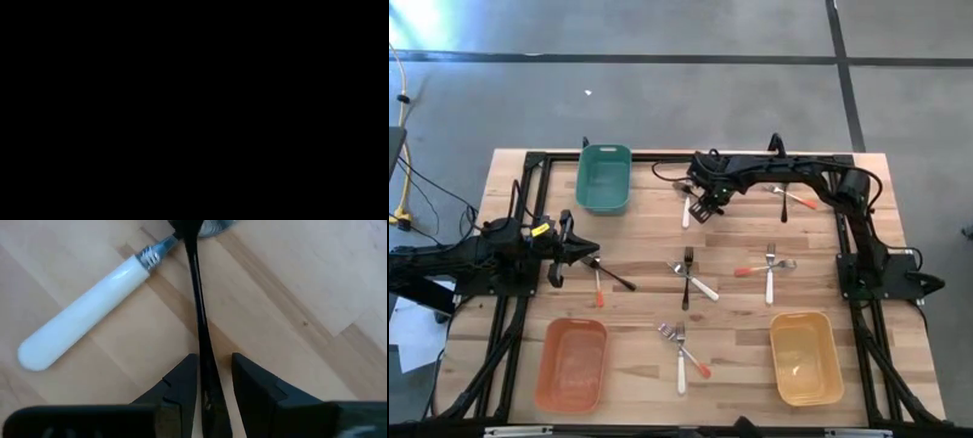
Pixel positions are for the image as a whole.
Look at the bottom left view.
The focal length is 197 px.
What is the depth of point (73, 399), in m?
0.112
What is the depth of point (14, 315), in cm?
10.5
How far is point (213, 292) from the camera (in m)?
0.103
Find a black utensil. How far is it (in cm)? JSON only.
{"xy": [196, 292], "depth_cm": 9.8}
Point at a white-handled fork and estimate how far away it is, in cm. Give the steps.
Pixel: (85, 317)
Opposite edges: (22, 365), (181, 237)
Apparent size = √((181 - 22)² + (365 - 237)²) = 204 px
Physical size ≈ 10.6 cm
Depth = focal length · physical size / apparent size = 197 · 10.6 / 204 = 10.2 cm
